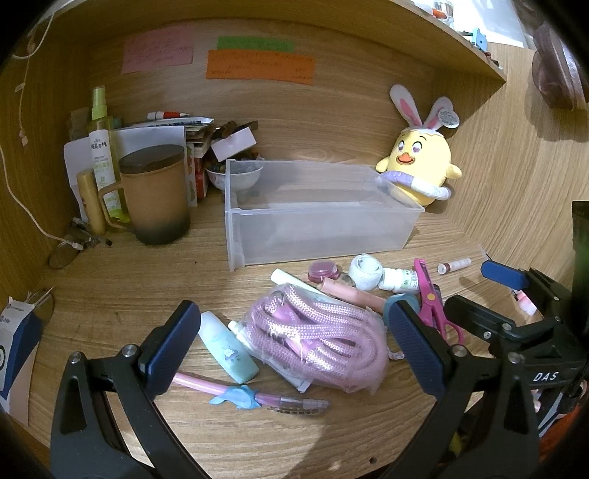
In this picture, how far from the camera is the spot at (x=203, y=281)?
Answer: 23.1 cm.
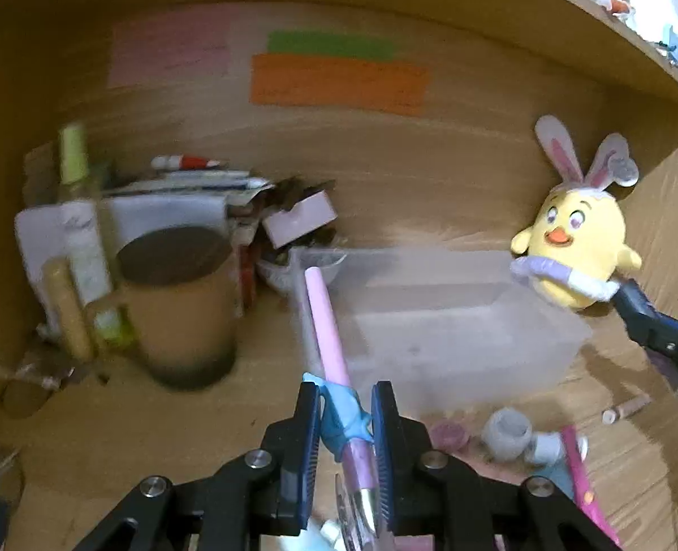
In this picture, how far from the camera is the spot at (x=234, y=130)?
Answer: 37.0 cm.
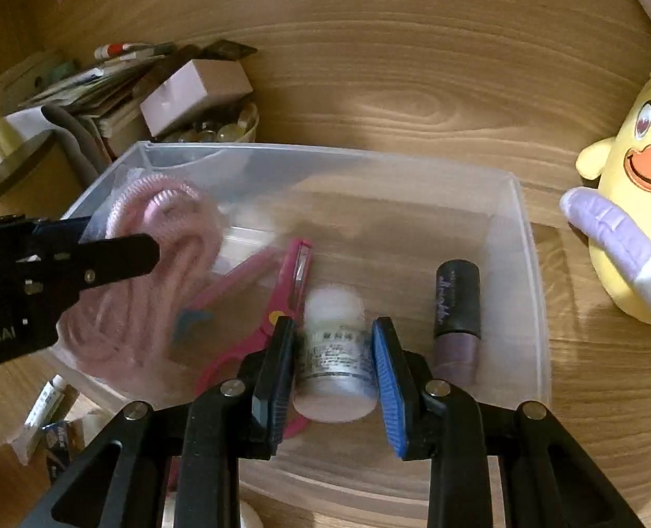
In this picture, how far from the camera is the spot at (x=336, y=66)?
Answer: 22.9 cm.
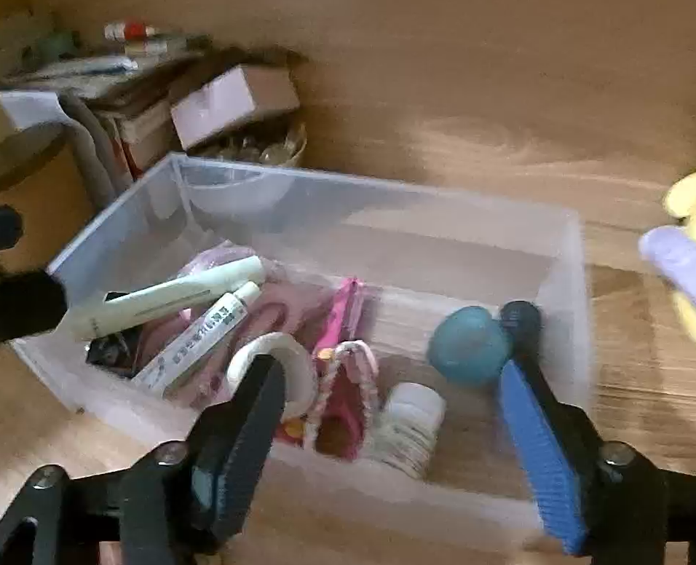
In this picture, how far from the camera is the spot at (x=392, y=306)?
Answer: 27.6 cm.
